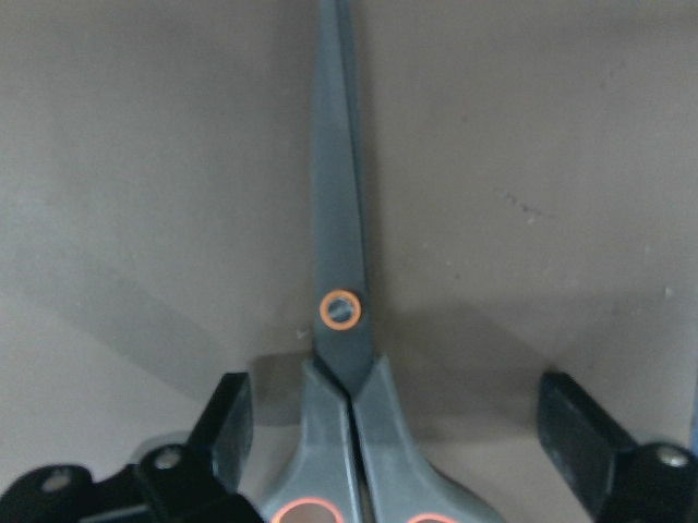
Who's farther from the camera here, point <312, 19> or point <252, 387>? point <252, 387>
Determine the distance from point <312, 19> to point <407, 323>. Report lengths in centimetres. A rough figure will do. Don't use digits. eight centimetres
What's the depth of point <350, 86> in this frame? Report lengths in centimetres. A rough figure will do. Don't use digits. thirteen centimetres
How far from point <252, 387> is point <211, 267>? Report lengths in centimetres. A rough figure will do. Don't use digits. four centimetres
